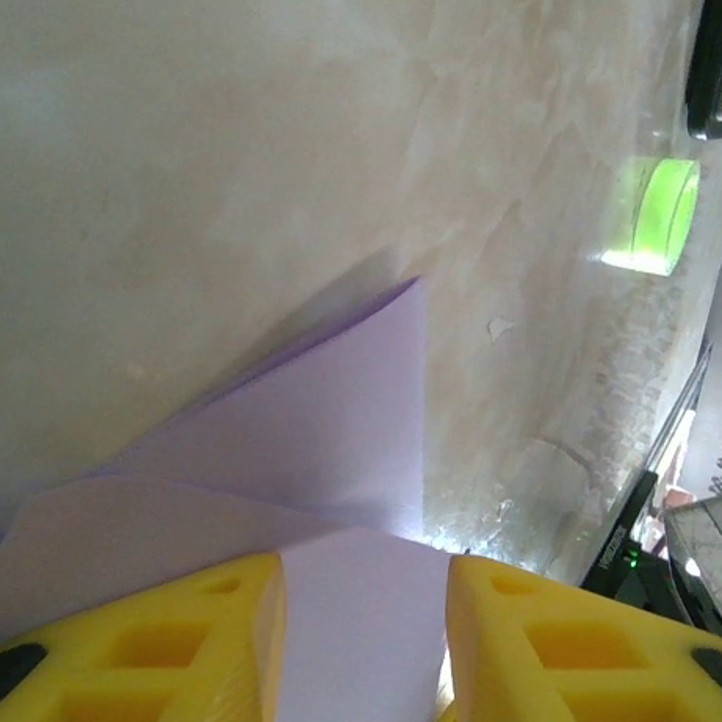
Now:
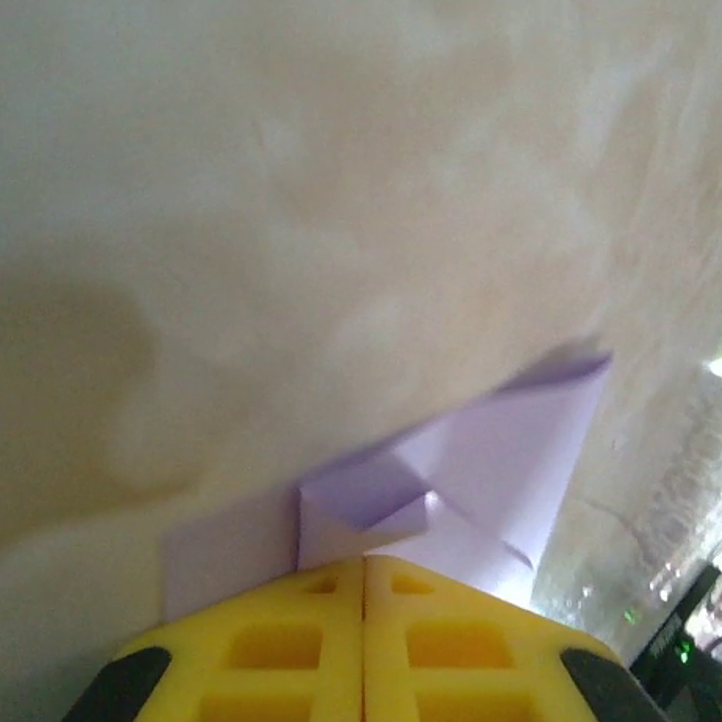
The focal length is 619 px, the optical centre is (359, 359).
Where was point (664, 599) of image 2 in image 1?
[608, 514]
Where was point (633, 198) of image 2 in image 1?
[424, 2]
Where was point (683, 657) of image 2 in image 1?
[632, 563]
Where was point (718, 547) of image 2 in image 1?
[651, 454]
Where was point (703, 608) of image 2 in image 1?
[646, 514]
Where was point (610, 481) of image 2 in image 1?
[498, 375]
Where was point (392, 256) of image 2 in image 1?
[13, 5]
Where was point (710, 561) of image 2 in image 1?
[646, 469]
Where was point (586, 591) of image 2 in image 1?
[504, 504]
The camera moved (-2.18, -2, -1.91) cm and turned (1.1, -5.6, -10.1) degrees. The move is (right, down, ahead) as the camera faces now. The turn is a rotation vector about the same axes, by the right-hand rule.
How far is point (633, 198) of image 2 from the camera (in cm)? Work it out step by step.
Match in image 1: (424, 2)
Lens distortion: small
Corrected for the turn = (424, 2) rotated by (-1.1, 5.6, 10.1) degrees = (546, 33)
Shift in y = 33 - 198 = -165 px
Pixels from centre = 33 - 359 = -326 px
Depth = (focal length * move down - pixels from centre * move ahead) / shift = (619 * (-2) - (-326) * (-1.91)) / (-165) = (-1238 - 622.66) / (-165) = -1860.66 / (-165) = 11.3 cm
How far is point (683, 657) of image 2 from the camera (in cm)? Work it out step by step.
Match in image 1: (632, 563)
Lens distortion: small
Corrected for the turn = (632, 563) rotated by (-1.1, 5.6, 10.1) degrees = (666, 639)
Shift in y = 639 - 657 = -18 px
Pixels from centre = 639 - 359 = 280 px
Depth = (focal length * move down - pixels from centre * move ahead) / shift = (619 * (-2) - 280 * (-1.91)) / (-18) = (-1238 - (-534.8)) / (-18) = -703.2 / (-18) = 39.1 cm
